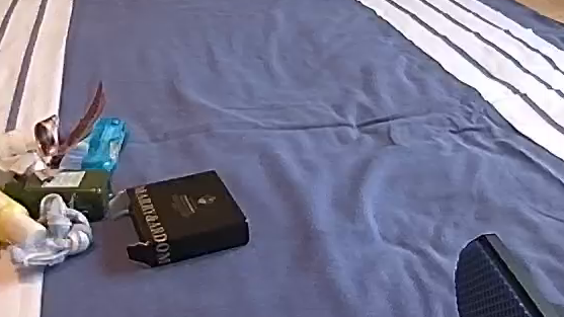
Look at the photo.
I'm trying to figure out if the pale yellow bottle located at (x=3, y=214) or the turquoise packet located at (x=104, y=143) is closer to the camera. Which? The pale yellow bottle is closer.
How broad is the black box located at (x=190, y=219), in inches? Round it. Probably around 3 inches.
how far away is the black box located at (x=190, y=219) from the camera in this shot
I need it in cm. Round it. Estimated at 42 centimetres.
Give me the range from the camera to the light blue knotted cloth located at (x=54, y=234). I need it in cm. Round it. Roughly 42 centimetres from the viewpoint.
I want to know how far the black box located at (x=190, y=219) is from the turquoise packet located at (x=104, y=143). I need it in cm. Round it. Roughly 14 centimetres in a straight line.
